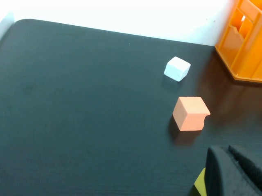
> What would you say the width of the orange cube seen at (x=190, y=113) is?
5.9 centimetres
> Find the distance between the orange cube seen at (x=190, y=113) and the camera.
35.5 centimetres
